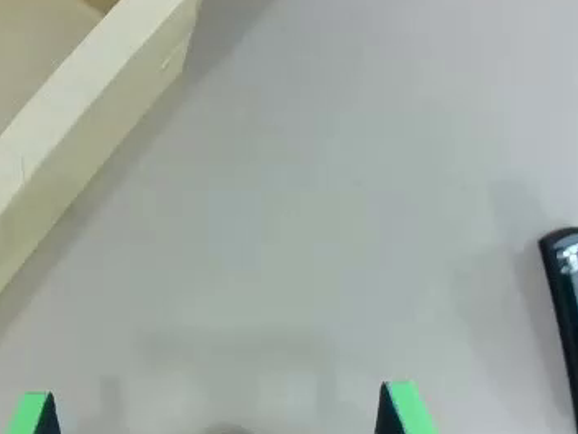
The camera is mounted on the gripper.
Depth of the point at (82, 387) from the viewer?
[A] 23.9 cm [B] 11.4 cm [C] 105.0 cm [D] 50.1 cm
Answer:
A
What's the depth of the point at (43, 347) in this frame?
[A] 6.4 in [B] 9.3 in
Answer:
B
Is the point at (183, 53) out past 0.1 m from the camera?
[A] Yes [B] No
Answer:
A
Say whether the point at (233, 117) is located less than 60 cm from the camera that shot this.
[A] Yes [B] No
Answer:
A
